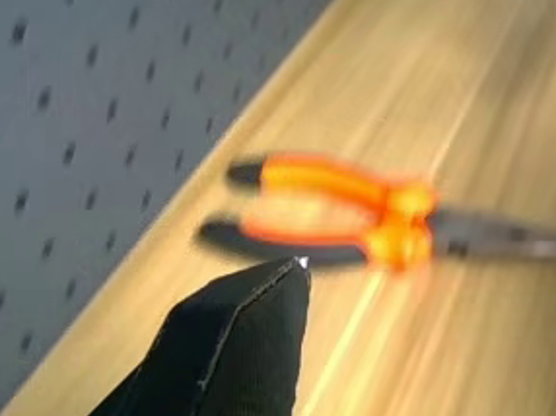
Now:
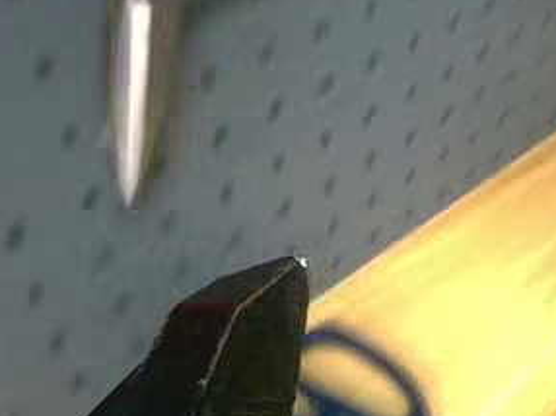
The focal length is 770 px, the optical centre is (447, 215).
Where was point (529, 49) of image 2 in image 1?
[179, 15]
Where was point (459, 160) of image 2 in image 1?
[133, 180]
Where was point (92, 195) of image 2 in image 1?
out of view
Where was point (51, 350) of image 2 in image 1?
out of view
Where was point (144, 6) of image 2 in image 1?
out of view
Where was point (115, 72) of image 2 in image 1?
out of view
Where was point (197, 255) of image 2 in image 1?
out of view
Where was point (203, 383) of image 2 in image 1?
on the gripper
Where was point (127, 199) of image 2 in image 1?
out of view
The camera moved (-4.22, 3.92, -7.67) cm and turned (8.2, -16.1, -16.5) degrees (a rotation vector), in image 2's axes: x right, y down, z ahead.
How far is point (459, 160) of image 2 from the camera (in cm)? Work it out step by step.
Match in image 1: (133, 180)
Lens distortion: small
Corrected for the turn = (133, 180) rotated by (-8.2, 16.1, 16.5) degrees = (369, 236)
Parallax in x = 369 - 459 = -90 px
Pixels from centre = 369 - 447 = -78 px
Depth = (focal length * move right - pixels from centre * move ahead) / parallax = (770 * (-4.22) - (-78) * (-7.67)) / (-90) = (-3249.4 - 598.26) / (-90) = -3847.66 / (-90) = 42.8 cm
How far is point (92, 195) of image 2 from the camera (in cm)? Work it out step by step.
Match in image 1: out of view, so can't triangulate
Depth ~ 25.1 cm
